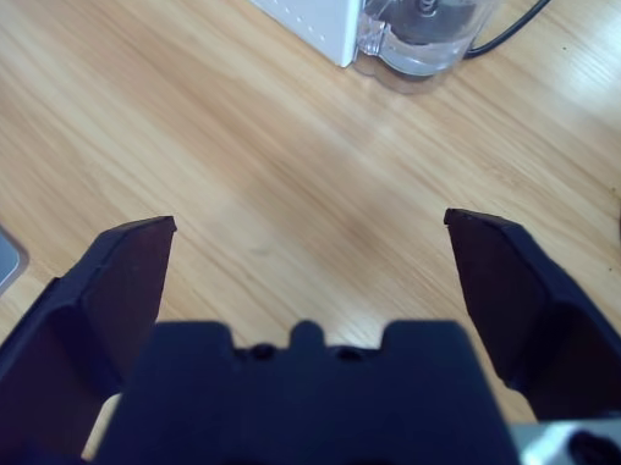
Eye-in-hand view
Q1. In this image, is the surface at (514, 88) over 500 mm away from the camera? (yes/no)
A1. No.

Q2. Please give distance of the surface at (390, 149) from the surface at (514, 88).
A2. 109 mm.

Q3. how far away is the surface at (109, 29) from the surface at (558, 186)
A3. 380 mm.

